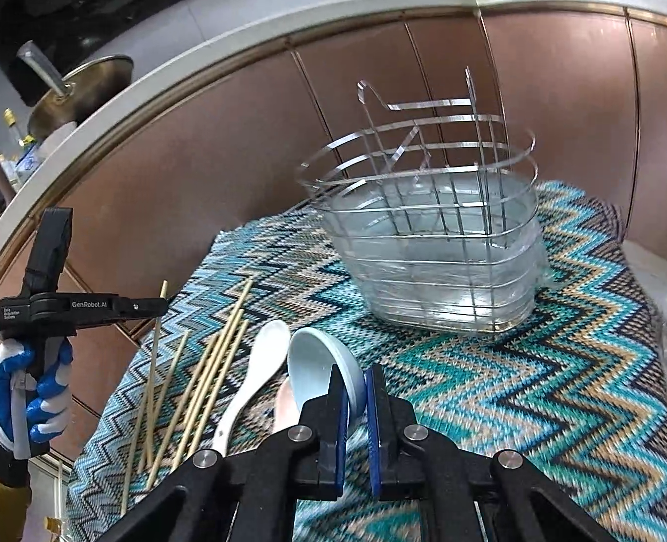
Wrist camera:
Q: From this vantage point, how far off is the surface at (316, 61)?
A: 49.3cm.
Q: Depth-wise, which is further back, the surface at (141, 396) or the surface at (531, 267)?
A: The surface at (141, 396).
Q: Please report the distance between the lens and the surface at (582, 173).
A: 63.1cm.
Q: Need the farther of the surface at (390, 315) and the surface at (115, 400) from the camera.
A: The surface at (115, 400).
Q: Estimate depth: the surface at (538, 83).
A: 58.6cm.
